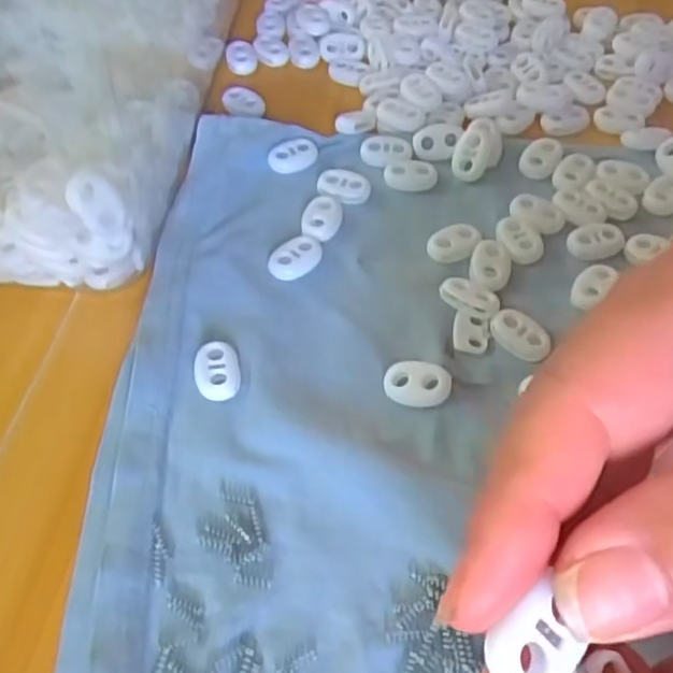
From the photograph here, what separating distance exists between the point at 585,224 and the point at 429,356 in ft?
0.295

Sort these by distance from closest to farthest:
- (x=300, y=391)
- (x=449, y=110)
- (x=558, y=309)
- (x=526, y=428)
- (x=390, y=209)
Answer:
(x=526, y=428)
(x=300, y=391)
(x=558, y=309)
(x=390, y=209)
(x=449, y=110)

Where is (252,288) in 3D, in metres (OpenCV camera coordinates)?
(-0.032, -0.018, 0.258)

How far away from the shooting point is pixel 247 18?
36.7cm

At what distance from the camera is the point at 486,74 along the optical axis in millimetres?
331

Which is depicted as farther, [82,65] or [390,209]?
[82,65]

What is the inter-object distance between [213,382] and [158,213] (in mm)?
80

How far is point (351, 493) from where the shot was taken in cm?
20.8

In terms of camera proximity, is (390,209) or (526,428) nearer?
(526,428)

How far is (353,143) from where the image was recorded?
30.2 centimetres

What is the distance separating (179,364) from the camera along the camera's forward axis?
23.6 cm

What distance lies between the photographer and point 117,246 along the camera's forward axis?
24.0cm

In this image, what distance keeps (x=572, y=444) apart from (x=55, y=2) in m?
0.360

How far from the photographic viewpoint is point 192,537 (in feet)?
0.666

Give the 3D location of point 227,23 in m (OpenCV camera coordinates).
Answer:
(-0.057, -0.165, 0.361)

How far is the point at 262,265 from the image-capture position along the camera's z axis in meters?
0.265

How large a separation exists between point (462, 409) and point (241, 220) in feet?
0.393

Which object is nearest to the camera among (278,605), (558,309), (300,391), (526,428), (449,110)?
(526,428)

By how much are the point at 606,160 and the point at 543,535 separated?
22.5cm

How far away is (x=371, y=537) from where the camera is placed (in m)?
0.202

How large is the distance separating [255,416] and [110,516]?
0.053 m

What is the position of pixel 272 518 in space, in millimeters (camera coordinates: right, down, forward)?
(-19, 55, 208)

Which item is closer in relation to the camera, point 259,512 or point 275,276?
point 259,512
